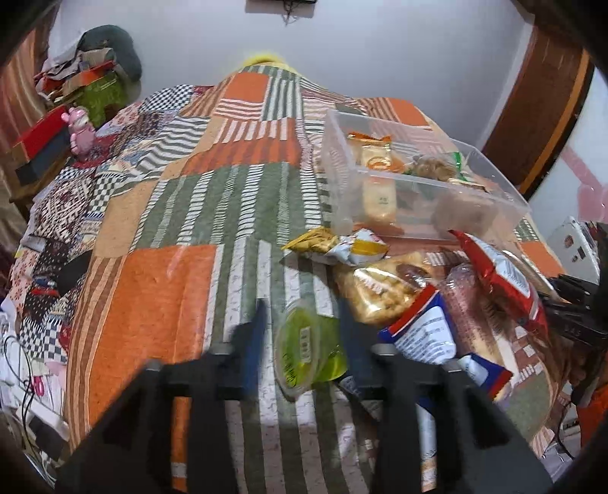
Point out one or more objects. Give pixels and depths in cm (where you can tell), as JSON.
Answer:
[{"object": "pink toy", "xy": [80, 129]}, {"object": "clear biscuit bag", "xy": [380, 289]}, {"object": "yellow-white packet", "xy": [338, 247], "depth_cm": 16.5}, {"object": "green jelly cup", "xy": [308, 352]}, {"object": "blue-white pack", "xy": [429, 334], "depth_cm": 10.6}]

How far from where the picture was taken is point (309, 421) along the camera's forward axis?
11.8 cm

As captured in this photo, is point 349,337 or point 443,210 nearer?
point 349,337

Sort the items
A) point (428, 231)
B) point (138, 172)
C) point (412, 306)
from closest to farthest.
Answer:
point (412, 306)
point (428, 231)
point (138, 172)

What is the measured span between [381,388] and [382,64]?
70.82 inches

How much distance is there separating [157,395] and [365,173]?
6.74 inches

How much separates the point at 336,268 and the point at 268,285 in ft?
0.18

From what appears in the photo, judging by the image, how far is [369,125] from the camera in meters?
0.27

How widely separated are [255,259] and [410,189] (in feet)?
0.46

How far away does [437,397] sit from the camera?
57 mm

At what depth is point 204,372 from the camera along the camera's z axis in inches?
2.44

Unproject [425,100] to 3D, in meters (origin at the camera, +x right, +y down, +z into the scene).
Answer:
(0.967, -1.167, 1.424)

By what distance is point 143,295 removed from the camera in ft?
0.54

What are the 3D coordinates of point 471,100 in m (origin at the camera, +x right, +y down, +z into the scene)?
(1.468, -1.288, 1.362)

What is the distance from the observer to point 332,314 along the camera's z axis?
17.3cm

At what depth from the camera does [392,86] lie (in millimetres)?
1339

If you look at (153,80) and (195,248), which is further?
(153,80)

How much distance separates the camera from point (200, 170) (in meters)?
0.28
